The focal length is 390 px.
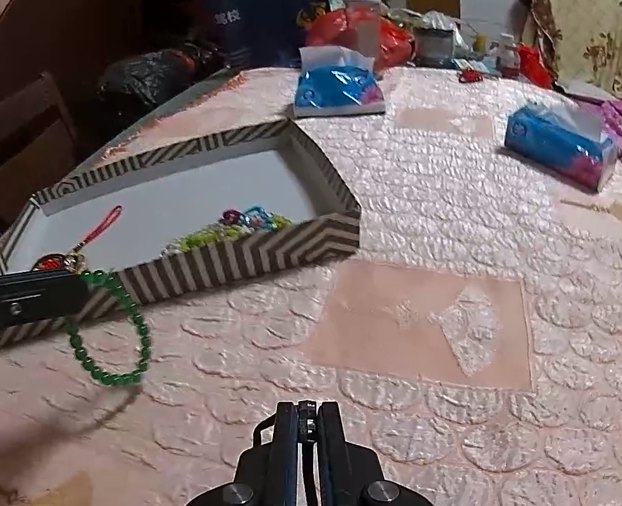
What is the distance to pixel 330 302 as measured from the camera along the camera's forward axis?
258 millimetres

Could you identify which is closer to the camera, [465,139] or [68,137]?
[465,139]

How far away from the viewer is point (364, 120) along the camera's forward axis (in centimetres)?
53.7

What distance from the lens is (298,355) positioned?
225 millimetres

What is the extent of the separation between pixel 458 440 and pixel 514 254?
0.559 feet

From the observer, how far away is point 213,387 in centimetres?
21.2

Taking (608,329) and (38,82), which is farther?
(38,82)

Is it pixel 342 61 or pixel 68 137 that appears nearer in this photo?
pixel 342 61

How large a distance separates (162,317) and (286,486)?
0.708ft

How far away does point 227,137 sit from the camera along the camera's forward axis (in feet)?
1.454

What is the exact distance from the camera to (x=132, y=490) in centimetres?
16.1

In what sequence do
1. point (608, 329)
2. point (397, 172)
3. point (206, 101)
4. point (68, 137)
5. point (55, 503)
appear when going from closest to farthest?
point (55, 503), point (608, 329), point (397, 172), point (206, 101), point (68, 137)

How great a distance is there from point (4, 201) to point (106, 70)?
1.406ft

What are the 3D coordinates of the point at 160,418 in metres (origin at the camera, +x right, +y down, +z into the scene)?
(-0.085, 0.092, 0.197)

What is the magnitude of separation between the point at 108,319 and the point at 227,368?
11.2cm

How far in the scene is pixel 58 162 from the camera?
846 millimetres

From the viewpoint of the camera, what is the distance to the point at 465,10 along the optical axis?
7.446ft

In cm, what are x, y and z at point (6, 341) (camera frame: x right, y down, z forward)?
(-25.2, 6.2, 24.9)

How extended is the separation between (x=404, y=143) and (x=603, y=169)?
0.246 meters

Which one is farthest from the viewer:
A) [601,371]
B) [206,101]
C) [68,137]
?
[68,137]

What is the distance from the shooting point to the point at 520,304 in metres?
0.244

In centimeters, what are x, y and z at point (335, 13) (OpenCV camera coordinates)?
(5.7, -53.1, 75.2)

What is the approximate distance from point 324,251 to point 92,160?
489mm
